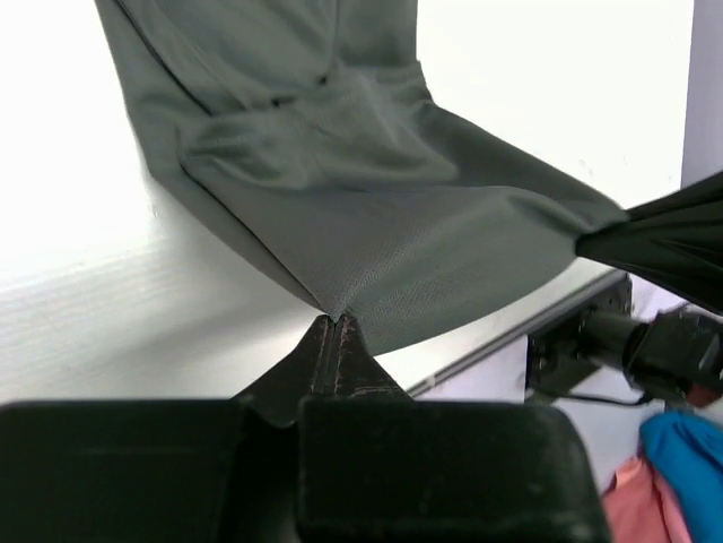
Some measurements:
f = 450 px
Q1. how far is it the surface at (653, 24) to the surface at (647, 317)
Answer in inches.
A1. 14.7

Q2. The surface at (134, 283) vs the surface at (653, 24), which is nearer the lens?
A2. surface at (134, 283)

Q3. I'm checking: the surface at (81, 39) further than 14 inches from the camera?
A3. No.

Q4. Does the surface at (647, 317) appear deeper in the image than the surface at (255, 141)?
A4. Yes.

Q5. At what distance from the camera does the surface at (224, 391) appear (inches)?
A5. 11.6

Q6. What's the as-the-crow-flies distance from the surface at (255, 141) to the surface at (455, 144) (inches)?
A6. 5.2

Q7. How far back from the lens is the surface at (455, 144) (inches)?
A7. 11.8

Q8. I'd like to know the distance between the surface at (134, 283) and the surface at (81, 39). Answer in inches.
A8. 5.0

